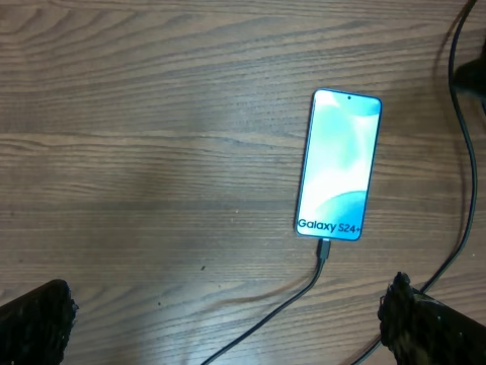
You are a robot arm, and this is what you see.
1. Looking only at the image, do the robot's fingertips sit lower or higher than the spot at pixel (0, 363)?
higher
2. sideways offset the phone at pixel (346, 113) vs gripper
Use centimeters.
12.1 to the right
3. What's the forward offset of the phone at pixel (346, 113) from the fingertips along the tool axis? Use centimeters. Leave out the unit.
27.7
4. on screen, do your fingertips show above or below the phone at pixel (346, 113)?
below
